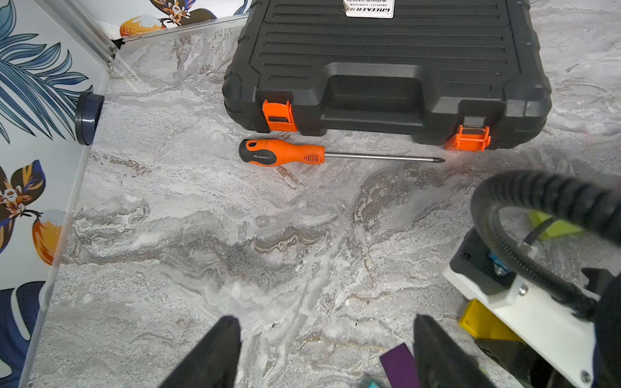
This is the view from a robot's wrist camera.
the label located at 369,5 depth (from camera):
33.9 cm.
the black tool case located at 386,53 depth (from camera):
30.7 cm.
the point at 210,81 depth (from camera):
44.2 cm.
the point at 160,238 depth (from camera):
35.6 cm.
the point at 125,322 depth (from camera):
32.6 cm.
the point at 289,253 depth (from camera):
32.2 cm.
